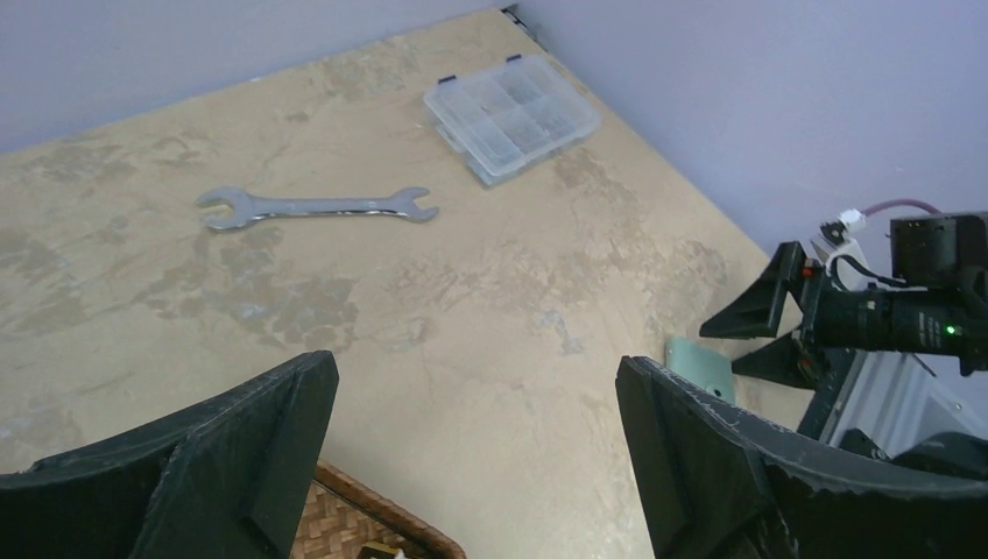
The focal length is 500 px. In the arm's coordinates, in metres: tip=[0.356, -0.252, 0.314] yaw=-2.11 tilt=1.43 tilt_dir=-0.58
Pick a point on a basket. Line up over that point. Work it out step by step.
Basket: pixel (351, 518)
Spot straight below the gripper: (388, 501)
Gap right in the image ≈ -0.020 m
Gap up in the image ≈ -0.002 m
Image right, in the arm's axes = (cos(yaw), sin(yaw)) = (cos(-2.11), sin(-2.11)) = (-0.513, -0.858)
Image up, in the arm's axes = (-sin(yaw), cos(yaw)) = (0.858, -0.513)
Move = gap right · image right + gap up · image up = -0.020 · (-0.513, -0.858) + (-0.002) · (0.858, -0.513) = (0.009, 0.018) m
Goal = tip + move = (0.356, -0.252) + (0.009, 0.018) = (0.365, -0.234) m
Distance to move = √(0.009² + 0.018²) = 0.02012 m
Lined up before moving (within 0.02 m)? 0.02012 ≥ 0.02, so no
